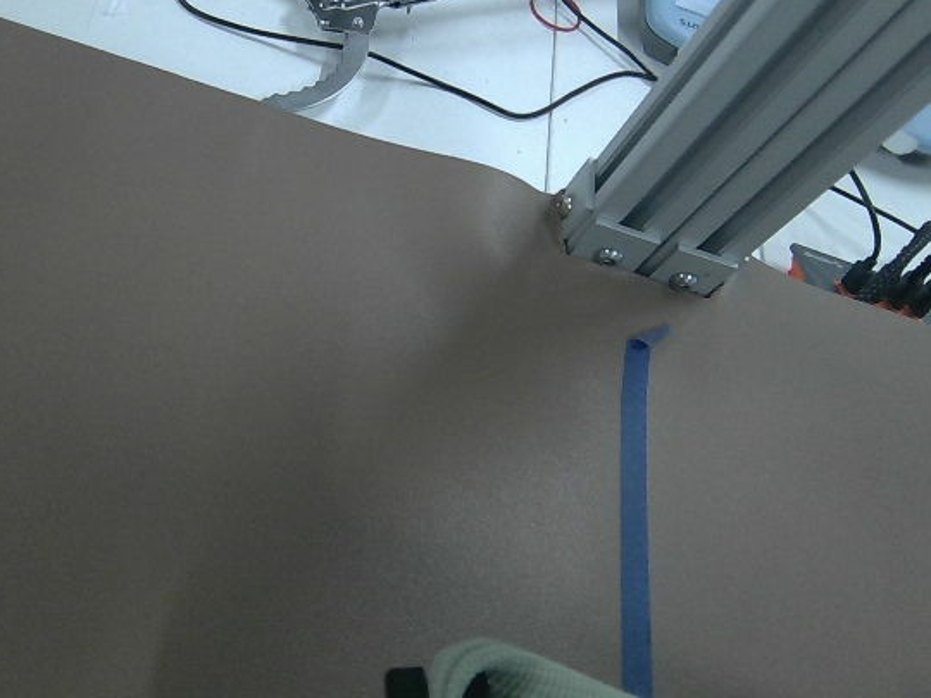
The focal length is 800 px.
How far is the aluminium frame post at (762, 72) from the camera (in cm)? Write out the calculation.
Physical size ≈ 6.6 cm
Edges: (704, 25), (866, 156)
Size in pixels = √((866 - 704)² + (156 - 25)²) = 208 px
Depth = focal length · physical size / size in pixels = 800 · 6.6 / 208 = 25.4 cm
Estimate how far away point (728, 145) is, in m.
0.258
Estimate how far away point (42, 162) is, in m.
0.268
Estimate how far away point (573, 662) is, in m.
0.233
